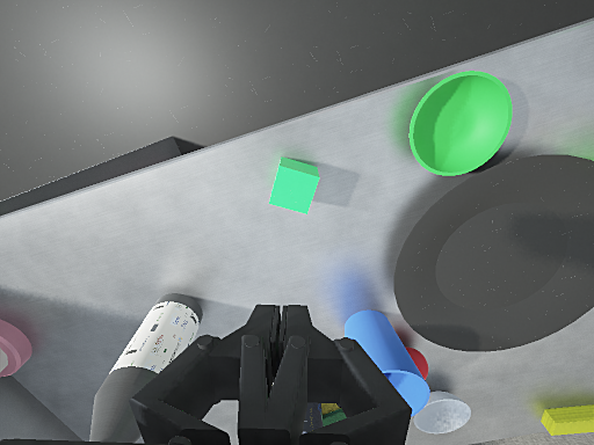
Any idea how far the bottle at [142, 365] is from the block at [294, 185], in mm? roughly 206 millimeters
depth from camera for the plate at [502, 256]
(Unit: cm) roughly 31.2 centimeters
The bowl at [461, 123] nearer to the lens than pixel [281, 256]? yes
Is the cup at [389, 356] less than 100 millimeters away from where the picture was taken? no
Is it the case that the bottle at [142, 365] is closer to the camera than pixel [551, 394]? yes
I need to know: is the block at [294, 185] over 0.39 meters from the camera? no
